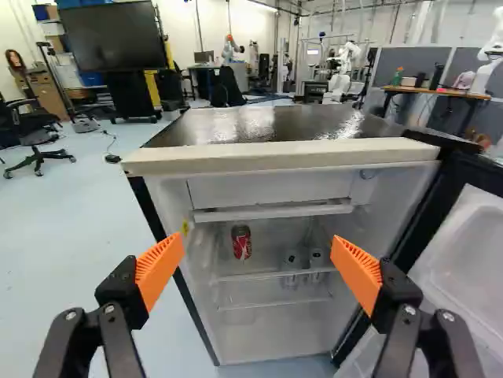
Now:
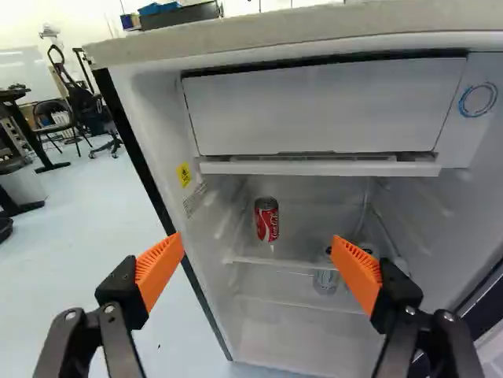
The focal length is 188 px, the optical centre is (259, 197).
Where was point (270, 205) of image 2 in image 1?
[244, 232]
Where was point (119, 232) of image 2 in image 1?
[69, 266]
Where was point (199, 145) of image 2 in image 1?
[193, 203]
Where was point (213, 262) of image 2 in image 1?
[203, 287]
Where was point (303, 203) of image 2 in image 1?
[266, 220]
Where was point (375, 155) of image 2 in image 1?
[316, 201]
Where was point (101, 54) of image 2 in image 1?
[139, 169]
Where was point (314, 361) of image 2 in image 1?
[287, 345]
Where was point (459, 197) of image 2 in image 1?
[365, 221]
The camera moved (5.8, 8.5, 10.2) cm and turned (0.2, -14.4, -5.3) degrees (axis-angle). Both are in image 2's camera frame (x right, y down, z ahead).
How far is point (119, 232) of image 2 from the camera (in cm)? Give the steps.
In image 1: (69, 266)
Lens distortion: too large to triangulate
Depth by eye ≈ 114.8 cm
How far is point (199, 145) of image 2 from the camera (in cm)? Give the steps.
In image 1: (193, 203)
Lens distortion: small
Corrected for the turn = (193, 203) rotated by (-0.2, 14.4, 5.3) degrees = (242, 200)
Disparity in y = 200 - 145 = 55 px
Pixels from centre = 200 - 197 = 3 px
Depth = (focal length × move down - pixels from centre × move ahead) / disparity = (188 × 8.5 - 3 × 10.2) / 55 = (1598 - 30.6) / 55 = 1567.4 / 55 = 28.5 cm
